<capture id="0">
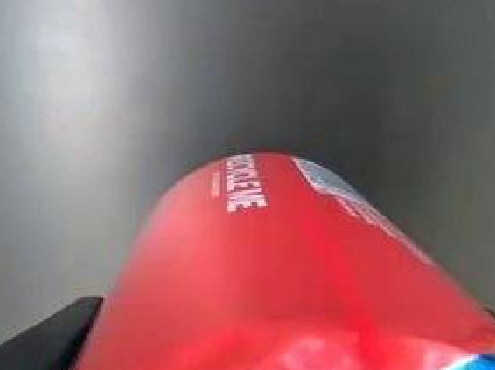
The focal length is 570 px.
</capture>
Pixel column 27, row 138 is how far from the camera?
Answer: About 17.9 centimeters.
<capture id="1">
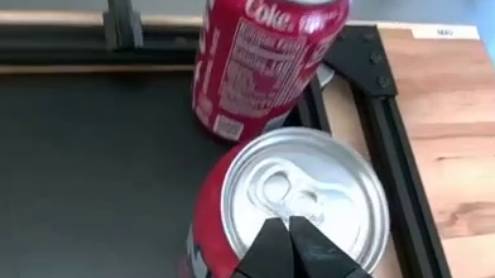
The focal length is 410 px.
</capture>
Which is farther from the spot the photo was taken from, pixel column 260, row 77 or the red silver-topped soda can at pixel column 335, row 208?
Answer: Pixel column 260, row 77.
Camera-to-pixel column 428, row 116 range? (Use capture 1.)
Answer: About 31.4 centimeters.
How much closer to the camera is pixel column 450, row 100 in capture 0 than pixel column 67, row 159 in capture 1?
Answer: 7.1 centimeters.
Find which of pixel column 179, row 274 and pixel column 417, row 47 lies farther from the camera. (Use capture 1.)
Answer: Pixel column 417, row 47.
